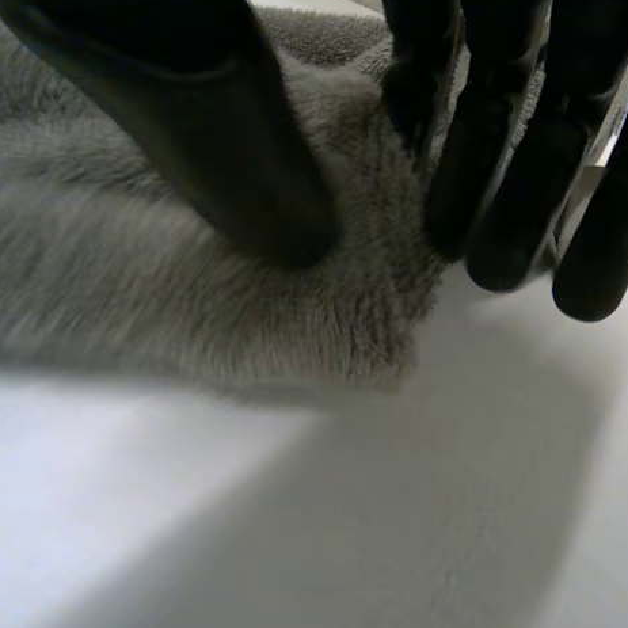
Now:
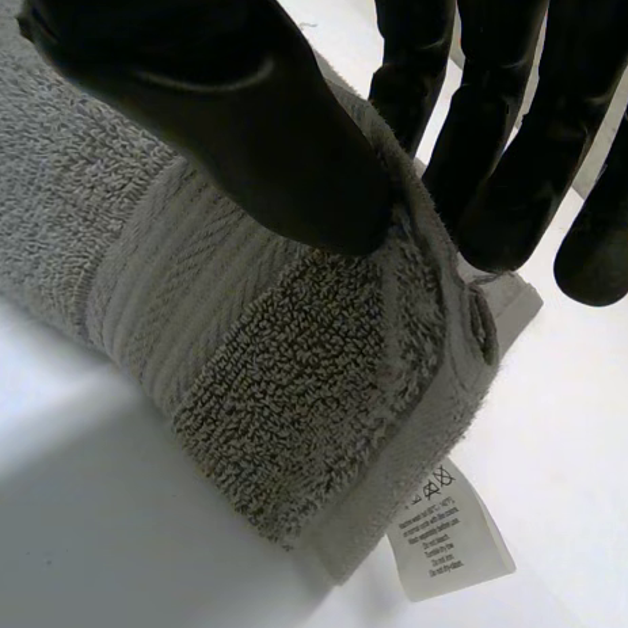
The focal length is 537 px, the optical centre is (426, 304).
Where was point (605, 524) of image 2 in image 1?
out of view
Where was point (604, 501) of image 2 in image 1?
out of view
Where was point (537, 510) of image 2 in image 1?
out of view
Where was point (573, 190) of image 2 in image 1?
out of view
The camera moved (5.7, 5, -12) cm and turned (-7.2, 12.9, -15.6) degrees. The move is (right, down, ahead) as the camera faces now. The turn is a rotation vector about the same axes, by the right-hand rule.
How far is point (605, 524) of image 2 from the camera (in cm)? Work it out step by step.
In image 1: out of view, so can't triangulate
Depth by eye: about 30.2 cm
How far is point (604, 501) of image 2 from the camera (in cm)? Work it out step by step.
In image 1: out of view, so can't triangulate
Depth by eye: about 31.4 cm
